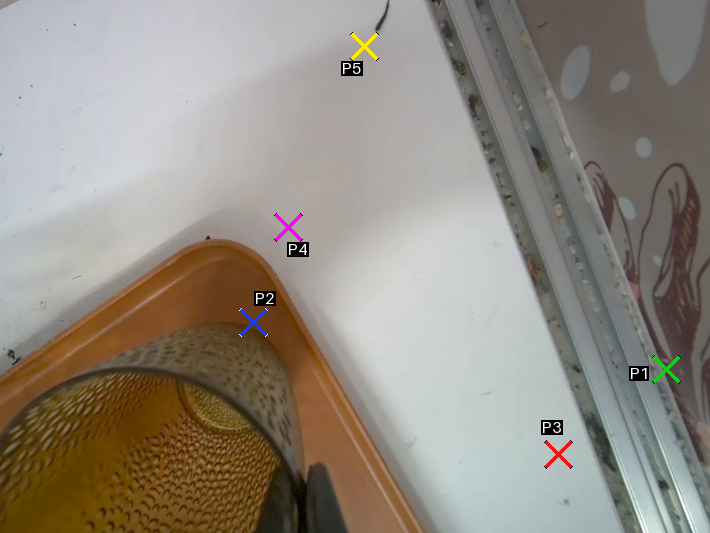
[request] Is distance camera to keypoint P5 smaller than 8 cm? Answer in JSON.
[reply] {"answer": false}
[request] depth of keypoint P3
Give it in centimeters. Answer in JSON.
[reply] {"answer_cm": 18.4}
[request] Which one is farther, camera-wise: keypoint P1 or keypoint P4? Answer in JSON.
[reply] {"answer": "keypoint P1"}
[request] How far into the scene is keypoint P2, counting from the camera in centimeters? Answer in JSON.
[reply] {"answer_cm": 17.7}
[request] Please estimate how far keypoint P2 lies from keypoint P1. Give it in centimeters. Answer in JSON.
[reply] {"answer_cm": 23.2}
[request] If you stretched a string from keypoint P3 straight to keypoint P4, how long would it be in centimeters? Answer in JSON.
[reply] {"answer_cm": 16.2}
